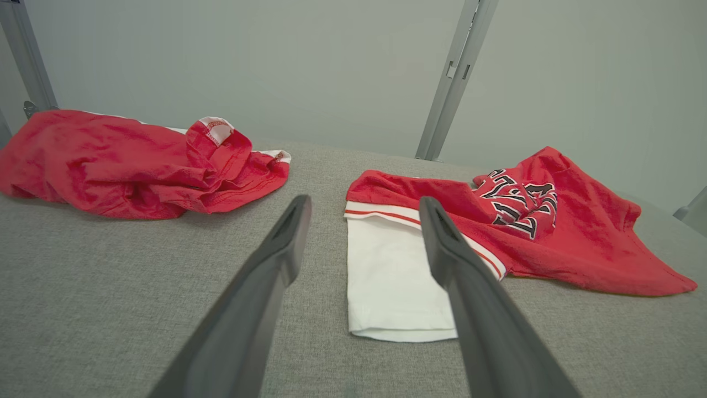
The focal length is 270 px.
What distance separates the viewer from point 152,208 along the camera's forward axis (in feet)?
0.78

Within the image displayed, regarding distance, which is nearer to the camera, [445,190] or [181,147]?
[445,190]

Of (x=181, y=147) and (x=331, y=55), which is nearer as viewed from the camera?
(x=181, y=147)

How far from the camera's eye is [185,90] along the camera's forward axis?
650mm

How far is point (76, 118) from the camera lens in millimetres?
305

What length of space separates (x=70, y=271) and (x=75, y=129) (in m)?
0.19

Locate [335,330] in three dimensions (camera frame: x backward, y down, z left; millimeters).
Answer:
(-185, 99, 13)

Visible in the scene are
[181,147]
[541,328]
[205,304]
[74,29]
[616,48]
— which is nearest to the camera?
[205,304]

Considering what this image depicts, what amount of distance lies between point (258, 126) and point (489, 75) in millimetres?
600

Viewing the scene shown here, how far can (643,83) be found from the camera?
0.68m

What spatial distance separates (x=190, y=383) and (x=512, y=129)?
33.86 inches

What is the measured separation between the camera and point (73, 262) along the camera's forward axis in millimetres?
189

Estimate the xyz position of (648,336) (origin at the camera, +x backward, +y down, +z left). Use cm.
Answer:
(-22.4, 13.4, -26.3)

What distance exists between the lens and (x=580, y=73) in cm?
66.6

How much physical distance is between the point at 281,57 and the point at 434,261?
657 millimetres

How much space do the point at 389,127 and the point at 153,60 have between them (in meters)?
0.59

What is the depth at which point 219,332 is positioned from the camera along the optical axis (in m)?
0.06

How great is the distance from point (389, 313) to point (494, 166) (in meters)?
0.74

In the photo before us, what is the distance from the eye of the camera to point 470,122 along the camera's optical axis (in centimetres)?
73.3

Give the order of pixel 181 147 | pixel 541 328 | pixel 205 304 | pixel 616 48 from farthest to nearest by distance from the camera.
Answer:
pixel 616 48, pixel 181 147, pixel 541 328, pixel 205 304

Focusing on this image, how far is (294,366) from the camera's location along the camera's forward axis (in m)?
0.16

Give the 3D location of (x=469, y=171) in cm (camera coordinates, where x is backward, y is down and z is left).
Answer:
(-45.9, -2.8, -19.5)

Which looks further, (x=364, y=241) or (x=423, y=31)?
(x=423, y=31)
